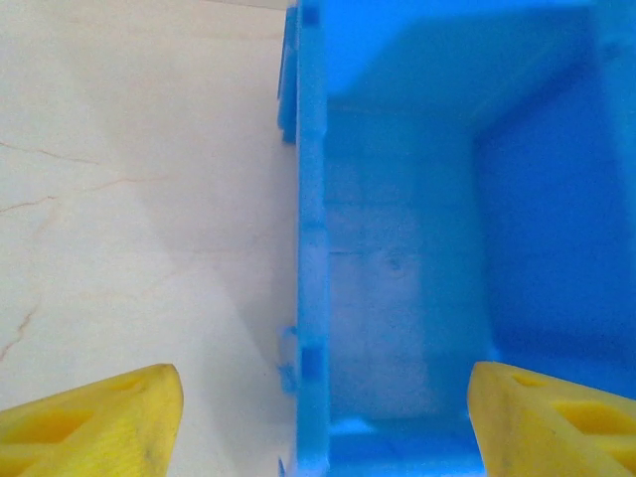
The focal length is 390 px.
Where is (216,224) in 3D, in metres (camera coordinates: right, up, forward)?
(-0.063, 0.009, 0.242)

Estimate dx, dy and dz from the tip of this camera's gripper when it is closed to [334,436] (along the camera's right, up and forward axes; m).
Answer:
(0.007, -0.078, 0.126)

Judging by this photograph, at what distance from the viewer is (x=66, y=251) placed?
0.23m

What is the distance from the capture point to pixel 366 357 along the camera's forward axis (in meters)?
0.24

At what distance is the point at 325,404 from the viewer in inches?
4.96

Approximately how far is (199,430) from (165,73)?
0.731ft

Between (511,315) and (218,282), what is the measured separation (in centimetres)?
18.0

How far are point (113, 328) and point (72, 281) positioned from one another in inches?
1.43

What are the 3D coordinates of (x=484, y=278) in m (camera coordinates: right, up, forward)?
(0.110, -0.027, 0.259)

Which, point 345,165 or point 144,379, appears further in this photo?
point 345,165

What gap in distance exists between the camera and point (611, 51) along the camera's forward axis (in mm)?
180

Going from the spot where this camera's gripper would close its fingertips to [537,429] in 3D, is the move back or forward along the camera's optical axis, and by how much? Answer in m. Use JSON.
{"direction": "back", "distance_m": 0.028}

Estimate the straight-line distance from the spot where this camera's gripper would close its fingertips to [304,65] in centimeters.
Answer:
11.7

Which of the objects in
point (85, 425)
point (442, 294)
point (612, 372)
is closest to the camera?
point (85, 425)

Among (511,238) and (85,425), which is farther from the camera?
(511,238)

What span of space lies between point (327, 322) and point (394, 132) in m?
0.18

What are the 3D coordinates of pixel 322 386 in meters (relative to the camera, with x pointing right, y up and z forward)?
(0.001, -0.048, 0.127)

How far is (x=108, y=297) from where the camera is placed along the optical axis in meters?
0.22

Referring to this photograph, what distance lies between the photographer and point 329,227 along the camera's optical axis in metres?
0.25

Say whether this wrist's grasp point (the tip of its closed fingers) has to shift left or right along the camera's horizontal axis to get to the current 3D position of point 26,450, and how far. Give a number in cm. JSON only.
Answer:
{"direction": "left", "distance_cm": 4.6}

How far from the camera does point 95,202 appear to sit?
0.764ft

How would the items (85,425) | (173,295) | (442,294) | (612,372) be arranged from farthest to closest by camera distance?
(442,294) > (173,295) > (612,372) > (85,425)

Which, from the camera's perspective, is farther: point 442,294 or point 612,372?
point 442,294

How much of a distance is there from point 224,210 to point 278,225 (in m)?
0.04

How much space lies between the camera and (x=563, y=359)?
0.643 ft

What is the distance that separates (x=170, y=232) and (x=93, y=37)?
14.0cm

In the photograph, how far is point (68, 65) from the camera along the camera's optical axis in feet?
0.81
